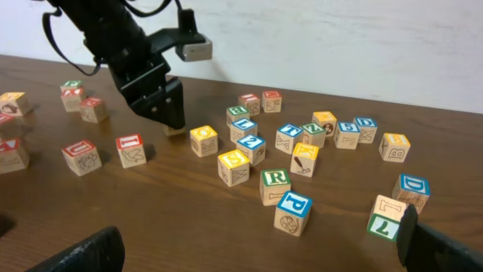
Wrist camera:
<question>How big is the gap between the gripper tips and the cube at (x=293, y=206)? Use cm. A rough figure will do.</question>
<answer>19 centimetres</answer>
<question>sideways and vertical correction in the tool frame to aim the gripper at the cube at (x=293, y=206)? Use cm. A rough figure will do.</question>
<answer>right 3 centimetres / down 10 centimetres</answer>
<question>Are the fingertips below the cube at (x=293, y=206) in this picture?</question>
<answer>yes</answer>
